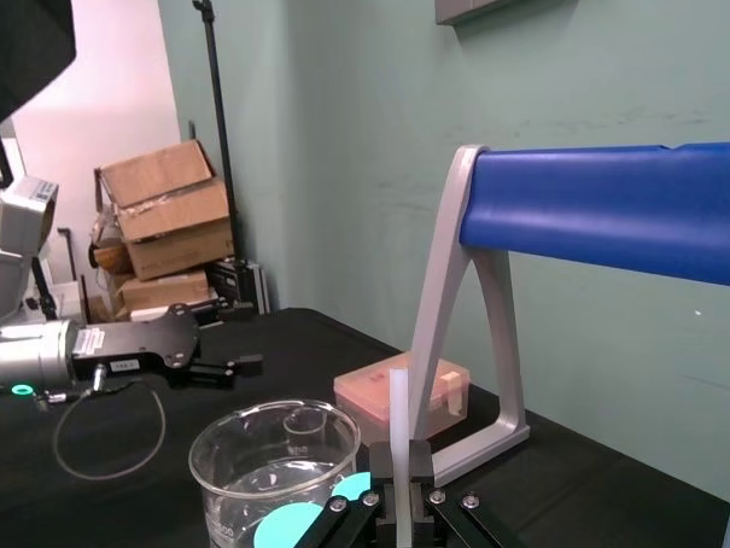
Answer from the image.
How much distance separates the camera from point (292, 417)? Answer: approx. 1.0ft
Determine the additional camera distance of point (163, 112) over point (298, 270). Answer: approx. 3.1ft
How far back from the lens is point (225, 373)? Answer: approx. 1.3ft
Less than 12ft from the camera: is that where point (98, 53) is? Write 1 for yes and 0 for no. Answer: 1
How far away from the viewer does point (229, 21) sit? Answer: approx. 5.4ft
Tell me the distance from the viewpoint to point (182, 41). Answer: approx. 7.1ft
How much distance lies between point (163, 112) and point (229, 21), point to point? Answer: approx. 3.4ft
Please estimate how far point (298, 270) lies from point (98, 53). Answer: approx. 5.5ft
